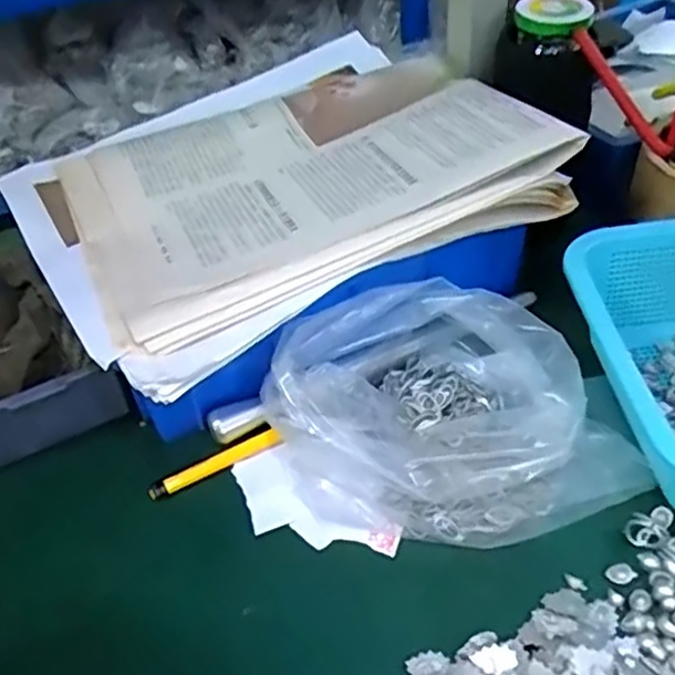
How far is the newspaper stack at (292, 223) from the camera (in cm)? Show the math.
Edges: (98, 293), (588, 136)
Actual span ~ 31.4 cm
Span in pixels = sqrt((588 - 98)**2 + (293 - 136)**2) = 515 px
Focal length ~ 720 px
Depth = focal length * actual span / span in pixels = 720 * 31.4 / 515 = 43.9 cm
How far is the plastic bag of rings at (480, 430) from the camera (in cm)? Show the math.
Edges: (288, 455), (643, 455)
Actual span ~ 19.3 cm
Span in pixels = 643 - 288 = 355 px
Depth = focal length * actual span / span in pixels = 720 * 19.3 / 355 = 39.1 cm
